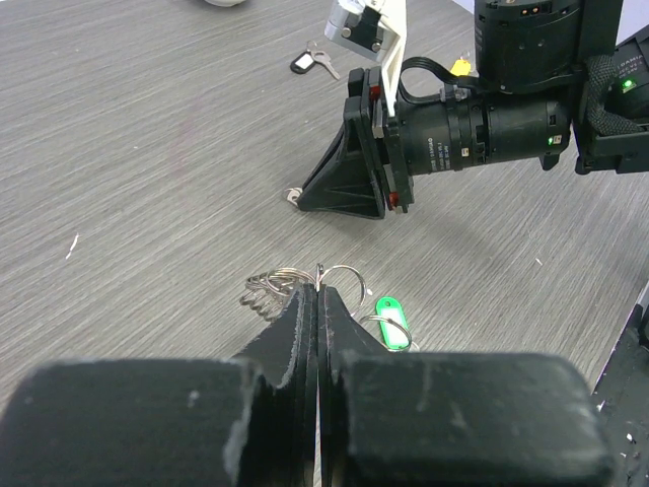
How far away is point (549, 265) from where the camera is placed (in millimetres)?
395

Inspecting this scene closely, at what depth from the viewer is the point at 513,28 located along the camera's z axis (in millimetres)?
211

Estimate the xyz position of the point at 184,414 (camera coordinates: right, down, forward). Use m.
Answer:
(-0.011, 0.013, 0.031)

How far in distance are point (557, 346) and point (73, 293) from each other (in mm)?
396

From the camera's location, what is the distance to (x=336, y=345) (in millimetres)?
87

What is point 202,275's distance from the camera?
0.32 meters

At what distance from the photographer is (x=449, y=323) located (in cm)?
33.8

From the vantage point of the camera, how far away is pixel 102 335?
277mm

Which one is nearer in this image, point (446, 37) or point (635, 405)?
point (635, 405)

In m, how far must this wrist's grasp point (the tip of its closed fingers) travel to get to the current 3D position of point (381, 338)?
0.18

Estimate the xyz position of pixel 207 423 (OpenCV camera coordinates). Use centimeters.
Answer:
(-0.9, 1.4, 3.0)

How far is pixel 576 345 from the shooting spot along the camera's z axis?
35.2 centimetres

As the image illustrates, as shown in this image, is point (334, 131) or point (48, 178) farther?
point (334, 131)

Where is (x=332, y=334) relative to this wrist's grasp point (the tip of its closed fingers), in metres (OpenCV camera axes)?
(0.005, 0.003, -0.056)

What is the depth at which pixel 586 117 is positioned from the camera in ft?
0.79

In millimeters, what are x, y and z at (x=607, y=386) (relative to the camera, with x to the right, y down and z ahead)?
(242, 120, 337)

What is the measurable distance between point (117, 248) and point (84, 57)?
243mm

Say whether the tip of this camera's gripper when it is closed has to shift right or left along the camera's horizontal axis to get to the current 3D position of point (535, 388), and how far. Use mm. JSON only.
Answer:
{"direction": "right", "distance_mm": 21}

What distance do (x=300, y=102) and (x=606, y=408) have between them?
1.348ft

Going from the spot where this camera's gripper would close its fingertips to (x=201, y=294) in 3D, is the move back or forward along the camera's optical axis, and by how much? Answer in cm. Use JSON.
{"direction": "forward", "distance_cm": 15.8}

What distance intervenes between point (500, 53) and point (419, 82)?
0.30m

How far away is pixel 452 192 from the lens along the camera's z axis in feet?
1.38

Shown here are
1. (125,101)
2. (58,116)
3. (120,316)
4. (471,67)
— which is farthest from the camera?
(471,67)

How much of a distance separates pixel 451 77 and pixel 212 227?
22.1 centimetres

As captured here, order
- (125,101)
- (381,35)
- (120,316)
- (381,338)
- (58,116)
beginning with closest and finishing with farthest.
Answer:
(381,35) < (120,316) < (381,338) < (58,116) < (125,101)

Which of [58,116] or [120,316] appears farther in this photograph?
[58,116]

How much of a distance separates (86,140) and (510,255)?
0.42m
